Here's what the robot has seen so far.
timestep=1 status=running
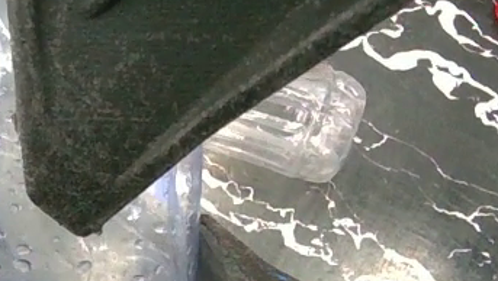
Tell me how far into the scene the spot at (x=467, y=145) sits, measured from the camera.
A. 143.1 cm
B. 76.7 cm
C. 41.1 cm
C. 41.1 cm
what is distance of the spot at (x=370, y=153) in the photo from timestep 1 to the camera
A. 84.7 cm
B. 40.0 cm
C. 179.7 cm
B. 40.0 cm
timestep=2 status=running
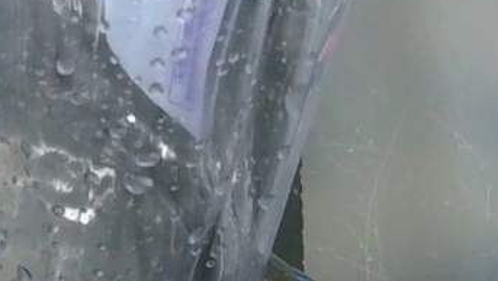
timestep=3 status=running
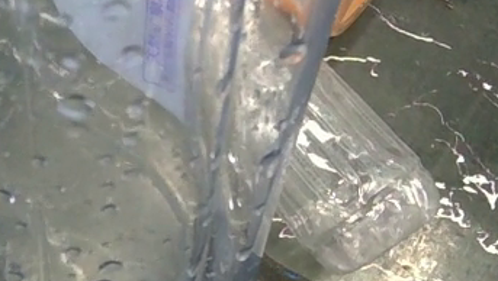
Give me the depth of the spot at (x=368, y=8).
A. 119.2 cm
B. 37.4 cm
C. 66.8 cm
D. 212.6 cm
B. 37.4 cm
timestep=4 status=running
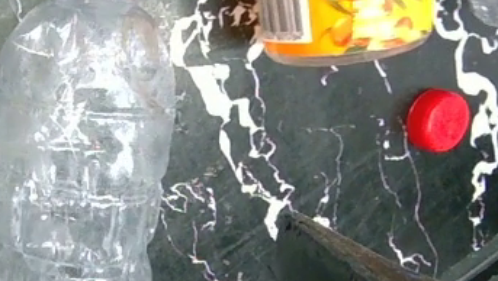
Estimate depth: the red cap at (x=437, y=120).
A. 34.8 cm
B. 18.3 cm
A. 34.8 cm
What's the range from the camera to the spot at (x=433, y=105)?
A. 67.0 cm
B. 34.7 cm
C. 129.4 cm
B. 34.7 cm
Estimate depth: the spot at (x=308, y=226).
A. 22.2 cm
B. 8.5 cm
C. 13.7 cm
C. 13.7 cm
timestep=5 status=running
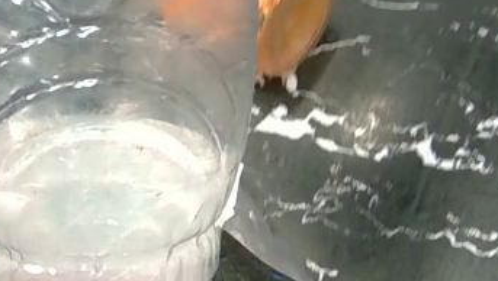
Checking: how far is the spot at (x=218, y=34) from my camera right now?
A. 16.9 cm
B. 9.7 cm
B. 9.7 cm
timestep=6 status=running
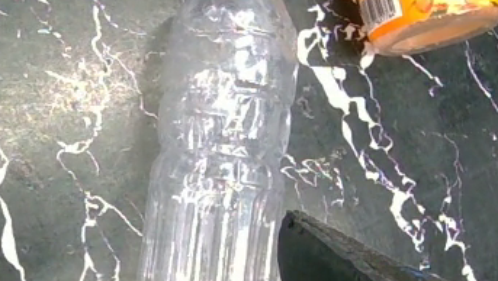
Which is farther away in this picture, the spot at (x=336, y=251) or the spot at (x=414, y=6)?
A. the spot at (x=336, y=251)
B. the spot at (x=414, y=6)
B. the spot at (x=414, y=6)
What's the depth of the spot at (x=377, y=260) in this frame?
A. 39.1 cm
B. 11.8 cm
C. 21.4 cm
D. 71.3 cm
B. 11.8 cm
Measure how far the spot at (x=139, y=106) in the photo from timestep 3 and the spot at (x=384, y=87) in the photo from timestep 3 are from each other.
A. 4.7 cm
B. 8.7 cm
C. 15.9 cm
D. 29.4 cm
D. 29.4 cm
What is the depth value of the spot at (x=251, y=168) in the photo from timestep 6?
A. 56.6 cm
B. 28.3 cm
B. 28.3 cm
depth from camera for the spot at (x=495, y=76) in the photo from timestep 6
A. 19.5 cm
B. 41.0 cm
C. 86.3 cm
B. 41.0 cm
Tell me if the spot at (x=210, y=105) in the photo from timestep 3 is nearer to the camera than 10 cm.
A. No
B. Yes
B. Yes
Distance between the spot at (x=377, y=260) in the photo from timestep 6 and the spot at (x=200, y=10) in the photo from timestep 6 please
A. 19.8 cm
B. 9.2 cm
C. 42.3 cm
A. 19.8 cm
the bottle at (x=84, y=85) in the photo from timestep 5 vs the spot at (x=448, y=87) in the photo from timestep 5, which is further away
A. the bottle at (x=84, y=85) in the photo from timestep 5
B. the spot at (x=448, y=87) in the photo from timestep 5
B. the spot at (x=448, y=87) in the photo from timestep 5
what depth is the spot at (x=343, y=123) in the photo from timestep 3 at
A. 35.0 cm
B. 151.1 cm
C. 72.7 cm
A. 35.0 cm
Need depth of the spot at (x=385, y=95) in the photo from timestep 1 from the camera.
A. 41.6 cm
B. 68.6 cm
A. 41.6 cm
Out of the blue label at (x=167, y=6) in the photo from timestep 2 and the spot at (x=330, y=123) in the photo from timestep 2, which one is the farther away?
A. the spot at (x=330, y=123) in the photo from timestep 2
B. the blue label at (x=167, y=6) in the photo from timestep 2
A. the spot at (x=330, y=123) in the photo from timestep 2
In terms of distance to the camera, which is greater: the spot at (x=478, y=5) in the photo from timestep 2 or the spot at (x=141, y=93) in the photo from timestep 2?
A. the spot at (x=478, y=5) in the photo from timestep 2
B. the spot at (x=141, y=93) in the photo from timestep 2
A. the spot at (x=478, y=5) in the photo from timestep 2
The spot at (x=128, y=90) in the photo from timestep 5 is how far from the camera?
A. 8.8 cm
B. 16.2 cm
A. 8.8 cm
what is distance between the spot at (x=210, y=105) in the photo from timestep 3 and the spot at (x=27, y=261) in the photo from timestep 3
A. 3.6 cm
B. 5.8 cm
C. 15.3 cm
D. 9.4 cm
A. 3.6 cm
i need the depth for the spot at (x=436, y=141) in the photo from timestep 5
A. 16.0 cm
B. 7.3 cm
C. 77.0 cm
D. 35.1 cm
D. 35.1 cm
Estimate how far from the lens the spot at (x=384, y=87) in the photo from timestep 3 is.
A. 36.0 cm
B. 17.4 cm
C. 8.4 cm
A. 36.0 cm
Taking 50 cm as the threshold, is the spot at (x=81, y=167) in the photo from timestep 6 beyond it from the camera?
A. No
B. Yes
A. No
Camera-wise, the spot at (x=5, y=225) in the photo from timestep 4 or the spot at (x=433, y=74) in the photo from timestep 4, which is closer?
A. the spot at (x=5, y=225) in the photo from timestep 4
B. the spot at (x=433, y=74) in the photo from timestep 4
A. the spot at (x=5, y=225) in the photo from timestep 4
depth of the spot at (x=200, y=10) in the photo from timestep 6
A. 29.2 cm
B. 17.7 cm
A. 29.2 cm
